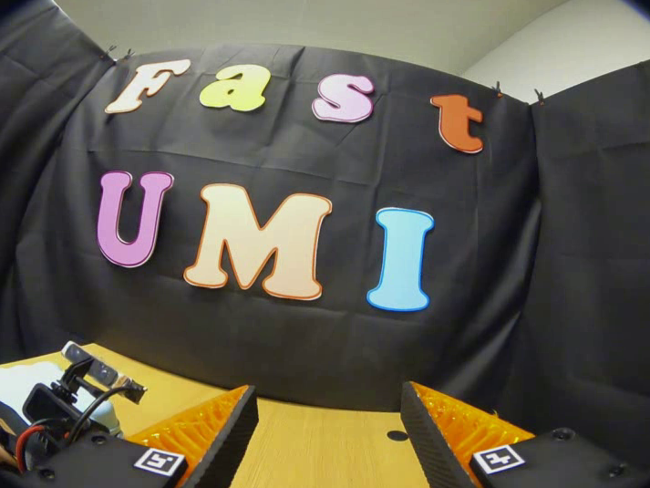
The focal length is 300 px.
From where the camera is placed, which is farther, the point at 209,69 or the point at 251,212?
the point at 209,69

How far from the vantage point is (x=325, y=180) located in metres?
0.850

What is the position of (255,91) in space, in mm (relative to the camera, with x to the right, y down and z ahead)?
(-253, -629, 903)

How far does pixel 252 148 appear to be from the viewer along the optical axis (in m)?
0.849

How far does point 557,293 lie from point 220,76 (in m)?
1.494

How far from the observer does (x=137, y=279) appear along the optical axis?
73.2 centimetres

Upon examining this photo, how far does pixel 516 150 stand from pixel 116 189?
4.744ft

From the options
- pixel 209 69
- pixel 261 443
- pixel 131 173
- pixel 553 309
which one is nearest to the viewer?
pixel 261 443

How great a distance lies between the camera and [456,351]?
0.795m

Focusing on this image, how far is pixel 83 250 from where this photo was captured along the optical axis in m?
0.731

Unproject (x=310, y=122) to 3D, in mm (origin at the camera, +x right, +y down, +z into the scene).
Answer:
(-50, -458, 892)

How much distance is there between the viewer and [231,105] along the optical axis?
0.884 metres

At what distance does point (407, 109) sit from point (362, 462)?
1203 millimetres

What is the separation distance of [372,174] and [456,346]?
2.176 feet

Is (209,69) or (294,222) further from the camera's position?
(209,69)

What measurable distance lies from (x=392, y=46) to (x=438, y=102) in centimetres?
199.3

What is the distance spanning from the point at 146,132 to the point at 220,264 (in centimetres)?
63.2

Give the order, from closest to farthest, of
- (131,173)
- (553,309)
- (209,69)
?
(553,309)
(131,173)
(209,69)

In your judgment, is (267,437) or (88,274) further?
(88,274)

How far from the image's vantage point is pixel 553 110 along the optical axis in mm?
807

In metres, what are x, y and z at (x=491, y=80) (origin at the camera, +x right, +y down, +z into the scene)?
(1.327, -1.537, 1.717)

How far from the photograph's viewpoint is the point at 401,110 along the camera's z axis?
36.14 inches

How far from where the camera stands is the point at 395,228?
0.828 metres
